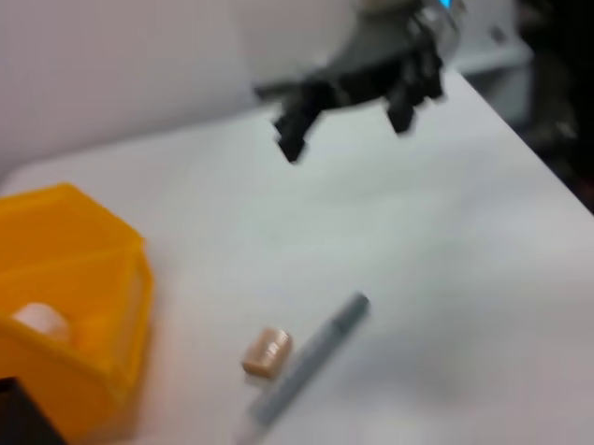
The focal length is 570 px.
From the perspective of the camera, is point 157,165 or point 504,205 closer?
point 504,205

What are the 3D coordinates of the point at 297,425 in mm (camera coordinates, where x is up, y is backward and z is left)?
(-128, -358, -1)

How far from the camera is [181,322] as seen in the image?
48.1 cm

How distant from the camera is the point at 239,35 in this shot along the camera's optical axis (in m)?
0.748

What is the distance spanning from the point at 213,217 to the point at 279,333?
0.788ft

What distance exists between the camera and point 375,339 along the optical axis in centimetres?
41.4

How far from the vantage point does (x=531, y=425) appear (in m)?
0.326

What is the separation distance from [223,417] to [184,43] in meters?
0.526

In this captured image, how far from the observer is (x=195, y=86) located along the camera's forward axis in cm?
77.2

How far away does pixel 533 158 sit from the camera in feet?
2.026

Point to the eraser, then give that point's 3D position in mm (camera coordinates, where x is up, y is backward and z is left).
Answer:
(267,351), at (-94, -411, 22)

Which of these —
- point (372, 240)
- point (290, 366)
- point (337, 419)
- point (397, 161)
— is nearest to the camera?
point (337, 419)

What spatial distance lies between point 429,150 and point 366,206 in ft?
0.481

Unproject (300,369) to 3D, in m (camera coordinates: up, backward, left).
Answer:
(-0.103, -0.397, -0.003)

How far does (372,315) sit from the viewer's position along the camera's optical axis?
0.438m

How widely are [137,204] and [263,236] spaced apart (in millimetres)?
223

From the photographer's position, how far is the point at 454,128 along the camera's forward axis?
0.734 m
